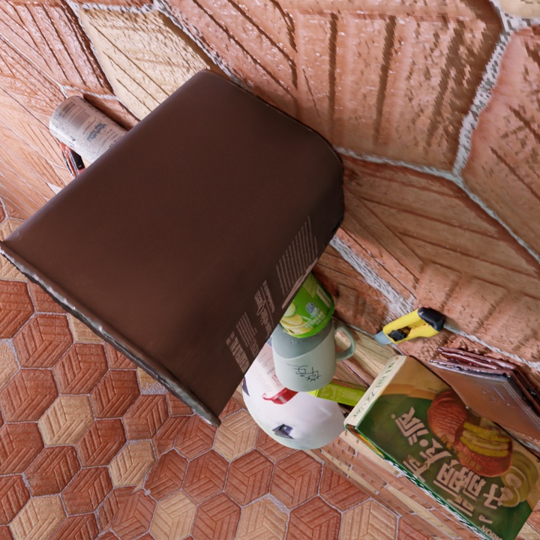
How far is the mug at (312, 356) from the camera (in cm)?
91.7
